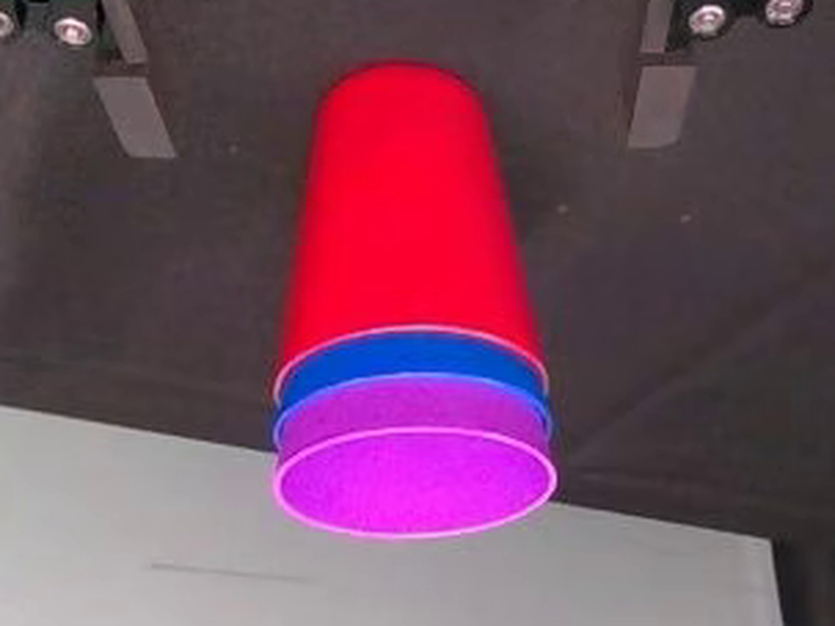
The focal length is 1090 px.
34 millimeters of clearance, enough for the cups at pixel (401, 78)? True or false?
false
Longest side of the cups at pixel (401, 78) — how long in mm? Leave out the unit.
116
